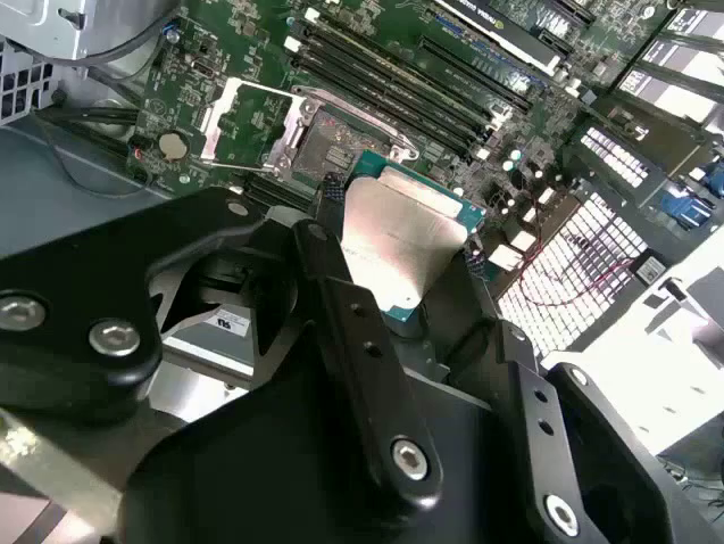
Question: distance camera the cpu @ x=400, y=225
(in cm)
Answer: approx. 15.0 cm

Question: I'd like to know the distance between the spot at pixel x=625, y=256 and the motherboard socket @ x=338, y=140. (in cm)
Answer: approx. 21.2 cm

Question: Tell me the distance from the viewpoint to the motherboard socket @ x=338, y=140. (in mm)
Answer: approx. 336 mm

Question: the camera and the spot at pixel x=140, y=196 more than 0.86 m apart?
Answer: no

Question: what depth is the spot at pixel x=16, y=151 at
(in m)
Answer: approx. 0.317 m

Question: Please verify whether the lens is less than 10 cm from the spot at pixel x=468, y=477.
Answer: yes

